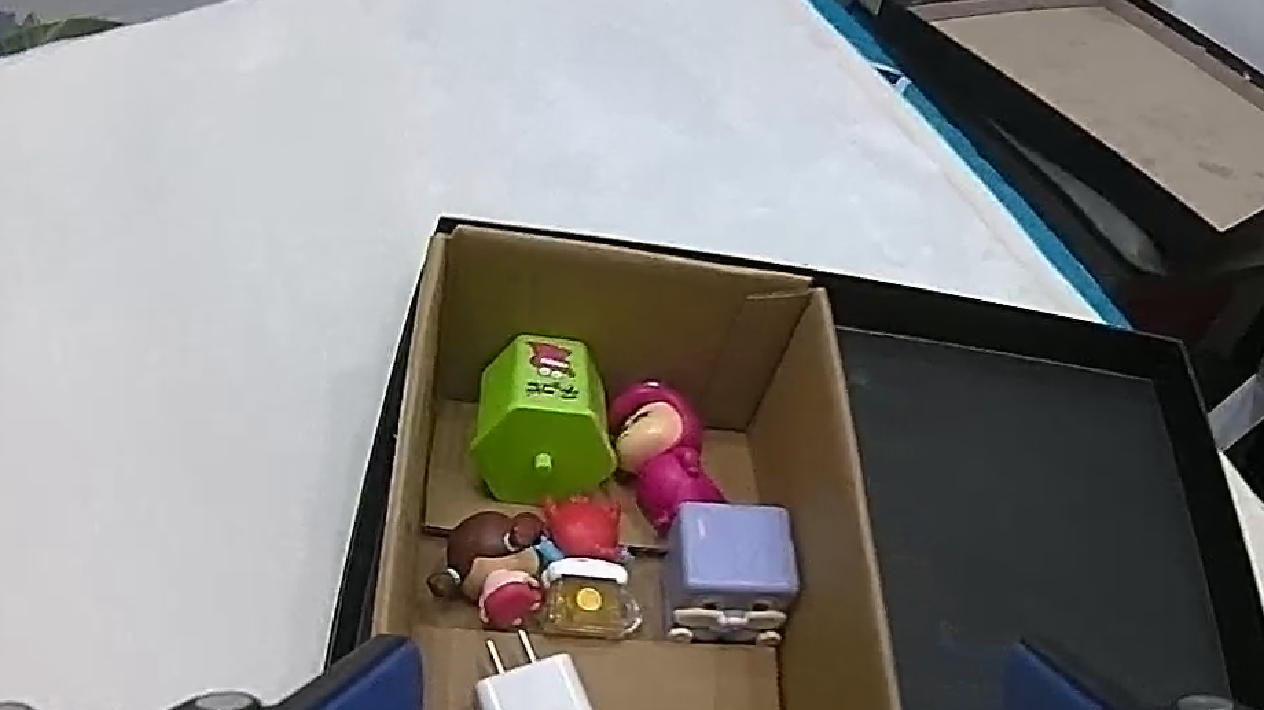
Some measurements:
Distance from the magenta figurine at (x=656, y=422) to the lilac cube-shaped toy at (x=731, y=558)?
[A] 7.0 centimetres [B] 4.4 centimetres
A

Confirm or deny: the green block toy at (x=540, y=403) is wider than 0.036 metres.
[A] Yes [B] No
A

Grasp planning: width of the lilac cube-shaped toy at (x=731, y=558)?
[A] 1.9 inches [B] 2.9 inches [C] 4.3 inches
A

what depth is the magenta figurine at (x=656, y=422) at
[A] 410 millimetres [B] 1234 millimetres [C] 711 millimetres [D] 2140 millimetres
A

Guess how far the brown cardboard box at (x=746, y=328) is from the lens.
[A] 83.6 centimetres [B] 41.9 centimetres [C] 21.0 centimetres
B

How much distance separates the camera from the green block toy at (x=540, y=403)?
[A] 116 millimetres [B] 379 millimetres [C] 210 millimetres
B

